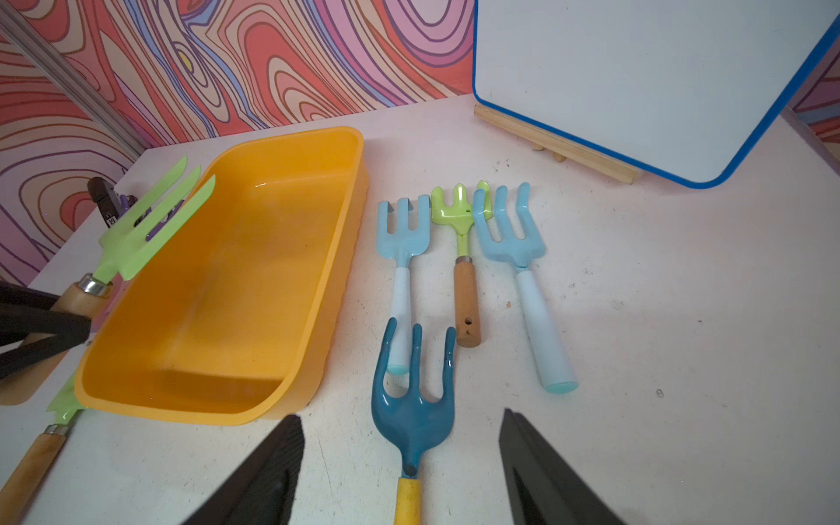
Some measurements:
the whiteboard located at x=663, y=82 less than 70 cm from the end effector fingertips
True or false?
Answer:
true
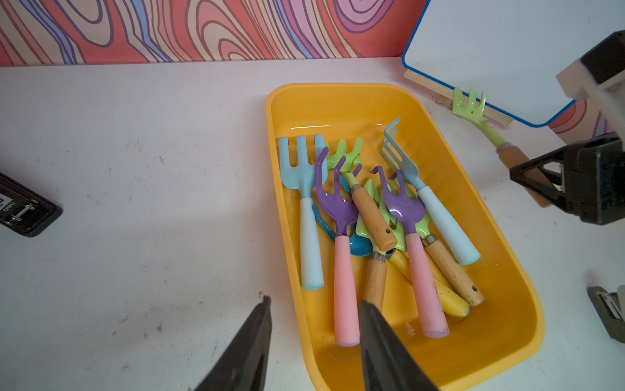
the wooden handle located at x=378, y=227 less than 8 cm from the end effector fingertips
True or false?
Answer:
false
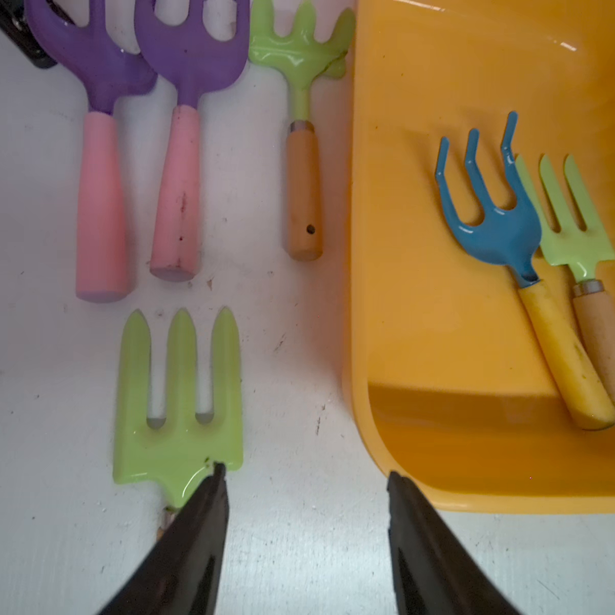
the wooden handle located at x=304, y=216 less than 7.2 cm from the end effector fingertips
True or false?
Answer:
false
